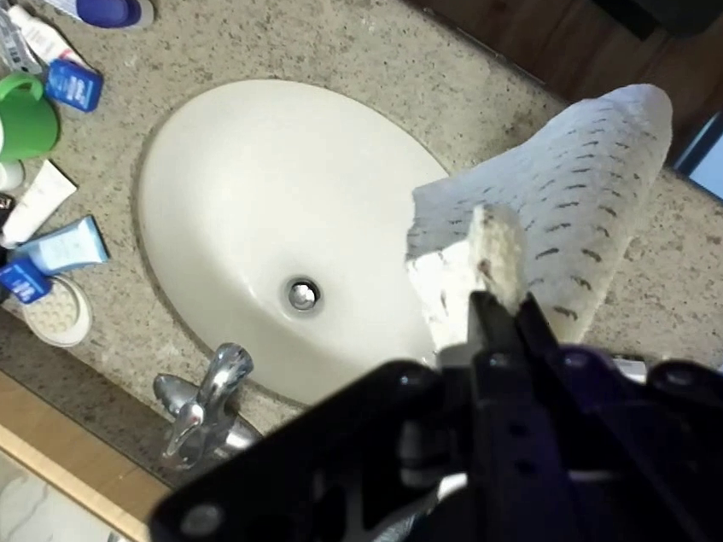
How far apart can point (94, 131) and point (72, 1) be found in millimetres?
136

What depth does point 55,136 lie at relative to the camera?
704mm

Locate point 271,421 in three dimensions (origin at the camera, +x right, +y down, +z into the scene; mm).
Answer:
(-109, 182, 765)

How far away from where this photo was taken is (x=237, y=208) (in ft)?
2.298

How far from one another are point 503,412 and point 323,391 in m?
0.651

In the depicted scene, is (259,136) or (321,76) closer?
(321,76)

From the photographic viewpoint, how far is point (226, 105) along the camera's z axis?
65.4 centimetres

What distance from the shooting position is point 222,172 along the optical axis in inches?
27.15

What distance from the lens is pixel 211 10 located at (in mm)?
621

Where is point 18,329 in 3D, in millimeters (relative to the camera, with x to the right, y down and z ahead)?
(-433, 74, 812)

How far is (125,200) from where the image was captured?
71.5 cm

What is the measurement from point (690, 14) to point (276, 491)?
0.612 m

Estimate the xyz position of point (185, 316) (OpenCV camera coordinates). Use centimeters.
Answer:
(-20.8, 5.4, 75.1)

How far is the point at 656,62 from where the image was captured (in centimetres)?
132.6

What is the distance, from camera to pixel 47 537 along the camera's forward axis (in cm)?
89.3

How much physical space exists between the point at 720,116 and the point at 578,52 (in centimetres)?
32.8

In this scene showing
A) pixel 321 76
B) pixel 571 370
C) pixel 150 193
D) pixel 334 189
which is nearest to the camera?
pixel 571 370

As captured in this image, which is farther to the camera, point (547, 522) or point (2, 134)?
point (2, 134)

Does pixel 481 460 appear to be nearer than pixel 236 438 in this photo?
Yes

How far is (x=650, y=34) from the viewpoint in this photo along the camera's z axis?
131.4cm

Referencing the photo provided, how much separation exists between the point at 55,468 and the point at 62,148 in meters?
0.353

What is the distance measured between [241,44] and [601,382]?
0.585m

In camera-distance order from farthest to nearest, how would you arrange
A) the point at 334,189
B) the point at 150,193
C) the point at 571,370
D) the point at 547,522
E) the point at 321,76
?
1. the point at 150,193
2. the point at 334,189
3. the point at 321,76
4. the point at 571,370
5. the point at 547,522
